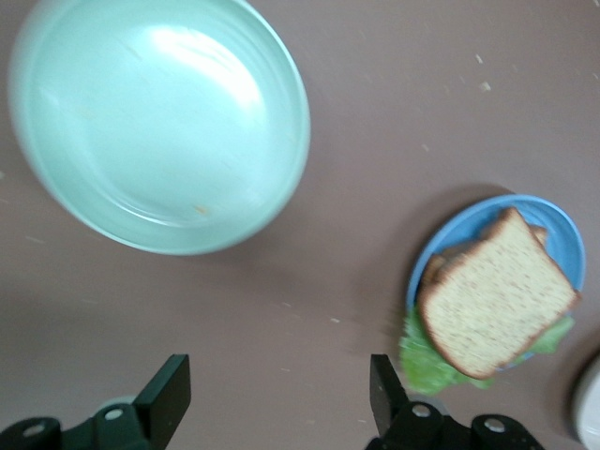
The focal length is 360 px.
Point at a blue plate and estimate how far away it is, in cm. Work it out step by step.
Pixel: (159, 112)
Opposite edges: (14, 127), (309, 127)
Size in the image = 309 - 14 = 295 px
Physical size ≈ 21.9 cm
Distance from the camera = focal length · physical size / size in the image = 360 · 21.9 / 295 = 26.7 cm
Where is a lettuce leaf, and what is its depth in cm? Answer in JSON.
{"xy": [427, 370], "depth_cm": 35.0}
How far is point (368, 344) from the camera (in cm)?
38.4
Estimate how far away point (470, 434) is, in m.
0.102
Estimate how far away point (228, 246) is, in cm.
32.2
